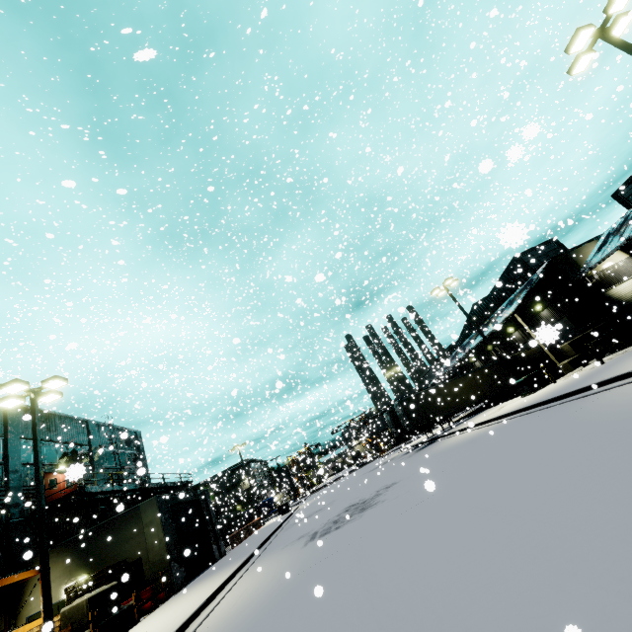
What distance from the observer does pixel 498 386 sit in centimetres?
3000

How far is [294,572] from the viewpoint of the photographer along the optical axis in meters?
9.00

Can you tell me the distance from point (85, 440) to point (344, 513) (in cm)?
2458

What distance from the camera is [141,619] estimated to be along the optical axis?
13828 mm

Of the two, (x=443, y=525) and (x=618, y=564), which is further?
(x=443, y=525)

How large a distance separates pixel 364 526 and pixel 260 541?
45.5 ft

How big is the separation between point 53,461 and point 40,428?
3390 mm

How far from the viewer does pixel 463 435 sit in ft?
67.9

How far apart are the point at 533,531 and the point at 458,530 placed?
1.72 meters

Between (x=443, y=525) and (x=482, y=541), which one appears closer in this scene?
(x=482, y=541)

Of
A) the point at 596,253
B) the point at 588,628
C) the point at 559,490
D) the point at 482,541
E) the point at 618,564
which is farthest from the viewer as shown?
the point at 596,253

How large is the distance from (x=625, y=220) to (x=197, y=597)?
116 feet

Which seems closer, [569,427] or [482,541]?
[482,541]

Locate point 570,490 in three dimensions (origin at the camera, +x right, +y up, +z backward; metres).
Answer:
(3.90, -2.67, -4.85)

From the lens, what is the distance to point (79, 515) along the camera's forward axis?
23.4 metres

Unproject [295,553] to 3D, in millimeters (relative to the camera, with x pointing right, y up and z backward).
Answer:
(-748, -8778, -11680)

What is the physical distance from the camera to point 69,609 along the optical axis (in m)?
11.5

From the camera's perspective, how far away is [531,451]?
8172 mm

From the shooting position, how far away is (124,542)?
1769 centimetres

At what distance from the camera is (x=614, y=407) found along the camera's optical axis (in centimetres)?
812

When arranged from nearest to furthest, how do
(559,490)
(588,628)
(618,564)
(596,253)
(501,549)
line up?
(588,628)
(618,564)
(501,549)
(559,490)
(596,253)

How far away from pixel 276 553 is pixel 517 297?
26222 mm

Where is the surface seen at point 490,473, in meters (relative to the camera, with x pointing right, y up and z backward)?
(4.55, -4.12, -8.26)
